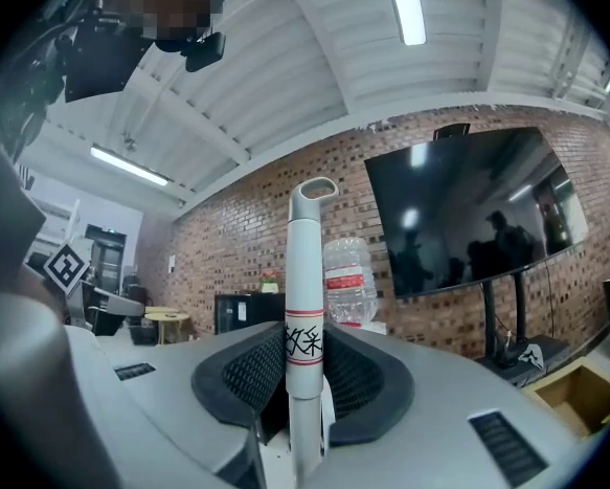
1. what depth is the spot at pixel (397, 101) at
50.5 inches
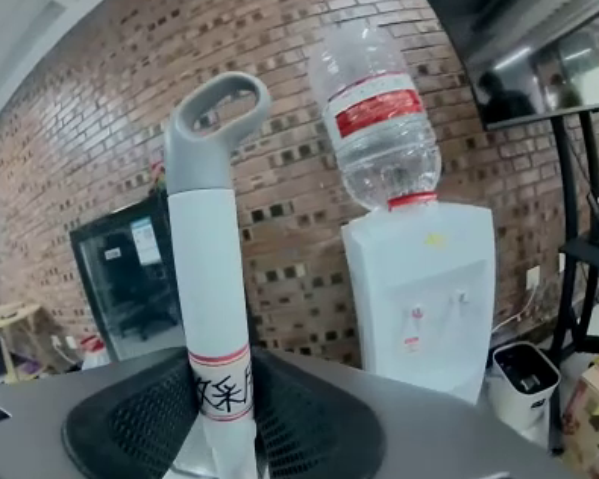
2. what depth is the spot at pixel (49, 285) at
39.7 inches
